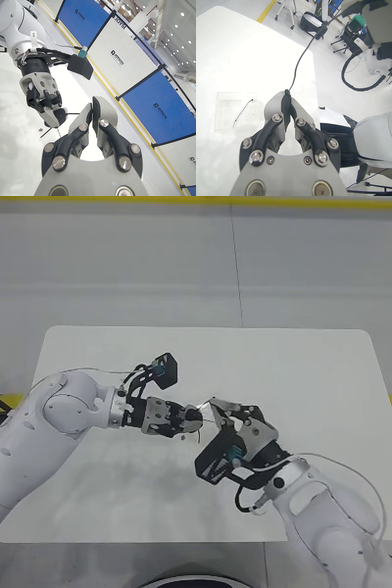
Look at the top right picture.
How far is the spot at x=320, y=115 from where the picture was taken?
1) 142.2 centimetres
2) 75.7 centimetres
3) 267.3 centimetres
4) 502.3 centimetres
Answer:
2
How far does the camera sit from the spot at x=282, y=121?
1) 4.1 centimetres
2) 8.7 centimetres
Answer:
2
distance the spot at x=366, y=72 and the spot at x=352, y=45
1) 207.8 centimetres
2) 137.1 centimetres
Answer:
2
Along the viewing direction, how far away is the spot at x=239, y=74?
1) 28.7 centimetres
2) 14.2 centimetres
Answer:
1
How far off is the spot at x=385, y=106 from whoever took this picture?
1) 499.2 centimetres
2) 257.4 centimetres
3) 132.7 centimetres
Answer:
2
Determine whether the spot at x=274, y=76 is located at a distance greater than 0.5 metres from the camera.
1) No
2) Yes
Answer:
1
